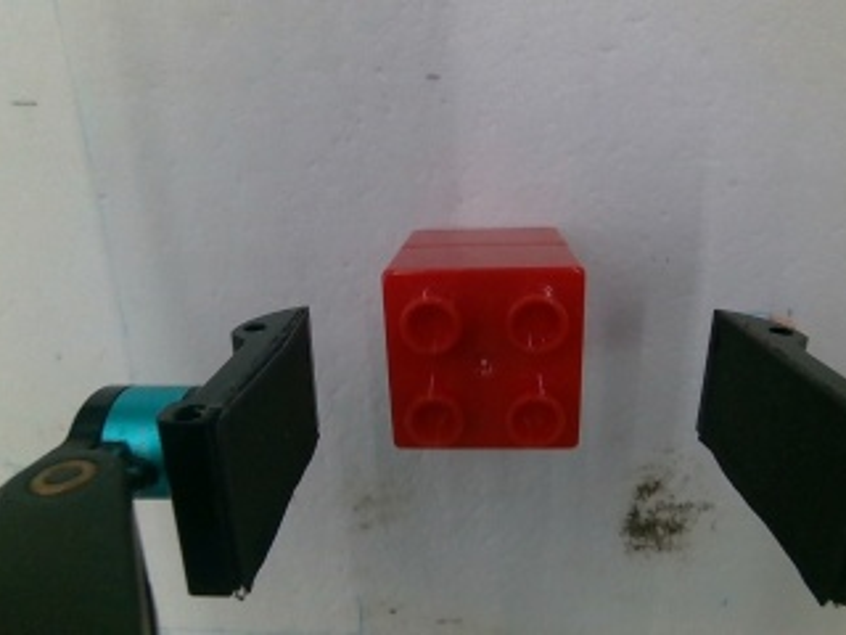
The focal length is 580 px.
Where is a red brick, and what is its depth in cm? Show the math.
Pixel: (485, 339)
Edge pixels: (387, 338), (582, 338)
Size in the image = 582 - 387 = 195 px
True size ≈ 3.0 cm
Depth = focal length · true size / size in the image = 580 · 3.0 / 195 = 8.9 cm
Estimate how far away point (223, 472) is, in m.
0.067
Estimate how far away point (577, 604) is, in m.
0.154
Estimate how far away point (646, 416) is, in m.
0.137
